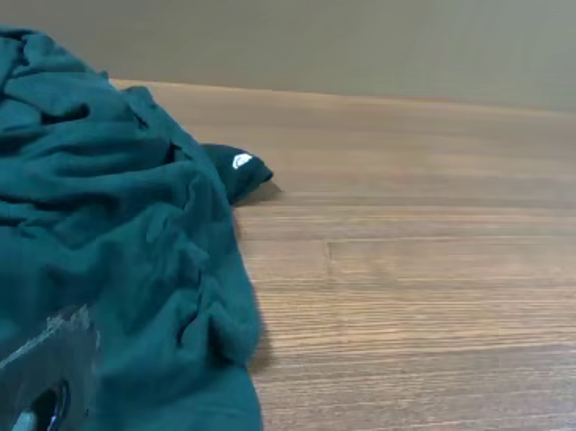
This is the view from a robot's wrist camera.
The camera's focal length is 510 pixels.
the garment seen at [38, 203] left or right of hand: Left.
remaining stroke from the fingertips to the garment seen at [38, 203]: 168 millimeters.
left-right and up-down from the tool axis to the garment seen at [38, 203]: 171 millimeters to the left, then 79 millimeters down.
